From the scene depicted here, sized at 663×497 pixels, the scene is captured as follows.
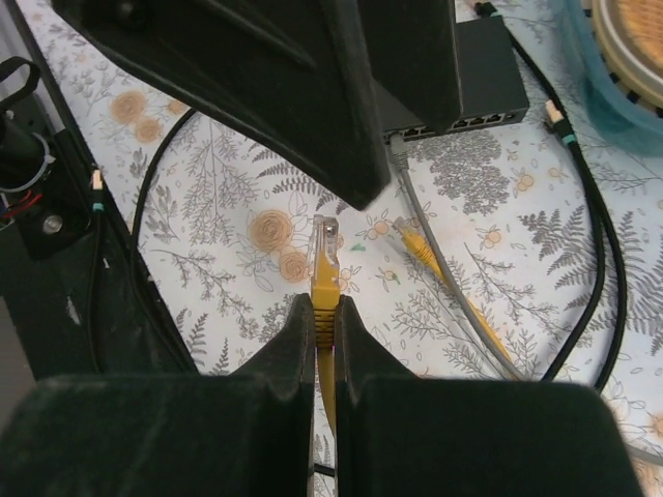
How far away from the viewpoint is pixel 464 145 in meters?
0.366

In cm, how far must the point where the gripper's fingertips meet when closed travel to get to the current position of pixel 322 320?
2.3

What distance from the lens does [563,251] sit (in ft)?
1.084

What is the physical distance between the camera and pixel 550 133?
0.359 m

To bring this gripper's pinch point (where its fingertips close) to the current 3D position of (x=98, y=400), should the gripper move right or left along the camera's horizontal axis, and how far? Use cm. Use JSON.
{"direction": "left", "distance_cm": 1.8}

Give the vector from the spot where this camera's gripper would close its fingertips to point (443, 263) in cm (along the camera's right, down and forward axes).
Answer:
(8.9, -1.1, 17.0)

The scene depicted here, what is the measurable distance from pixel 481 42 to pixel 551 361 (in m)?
0.281

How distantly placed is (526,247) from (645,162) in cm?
12.9

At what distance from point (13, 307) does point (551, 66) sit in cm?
55.3

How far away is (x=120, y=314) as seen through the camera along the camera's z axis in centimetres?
36.6

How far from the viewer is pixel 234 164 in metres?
0.390

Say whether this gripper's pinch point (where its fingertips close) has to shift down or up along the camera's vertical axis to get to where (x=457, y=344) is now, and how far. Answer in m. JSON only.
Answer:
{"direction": "down", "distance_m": 0.053}

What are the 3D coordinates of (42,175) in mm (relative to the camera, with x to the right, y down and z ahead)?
(-284, -76, 396)

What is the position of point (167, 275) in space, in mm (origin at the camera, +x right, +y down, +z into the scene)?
(-149, 21, 367)

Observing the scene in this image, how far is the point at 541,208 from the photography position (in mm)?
342

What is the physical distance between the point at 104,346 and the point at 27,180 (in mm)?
179

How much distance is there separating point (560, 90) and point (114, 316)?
1.497 feet

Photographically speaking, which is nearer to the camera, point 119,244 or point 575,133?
point 575,133

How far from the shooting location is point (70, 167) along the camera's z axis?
40.9cm

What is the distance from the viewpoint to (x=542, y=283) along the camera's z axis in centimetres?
32.6

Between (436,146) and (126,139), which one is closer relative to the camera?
(436,146)

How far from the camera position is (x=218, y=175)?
0.389 m

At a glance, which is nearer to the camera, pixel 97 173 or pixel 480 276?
pixel 480 276

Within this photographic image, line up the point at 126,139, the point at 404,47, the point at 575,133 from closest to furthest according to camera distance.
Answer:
the point at 404,47 → the point at 575,133 → the point at 126,139

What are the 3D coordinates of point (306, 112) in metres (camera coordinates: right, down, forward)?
(-0.006, -0.033, 0.096)

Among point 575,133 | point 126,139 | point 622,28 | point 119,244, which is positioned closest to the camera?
point 622,28

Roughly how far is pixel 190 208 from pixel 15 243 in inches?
7.13
